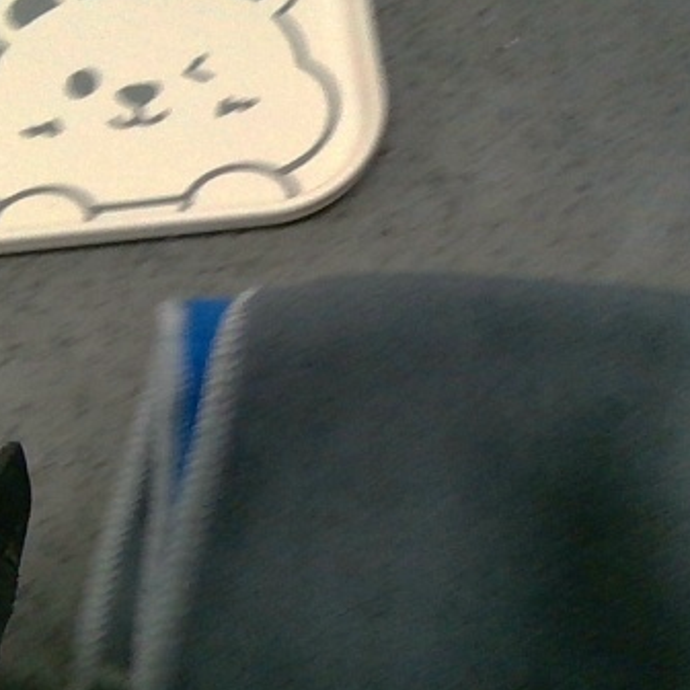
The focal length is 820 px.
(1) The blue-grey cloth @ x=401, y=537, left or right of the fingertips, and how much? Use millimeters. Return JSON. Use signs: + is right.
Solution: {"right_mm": 16}
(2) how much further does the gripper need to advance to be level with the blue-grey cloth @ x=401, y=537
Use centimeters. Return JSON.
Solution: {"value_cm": 4.4}
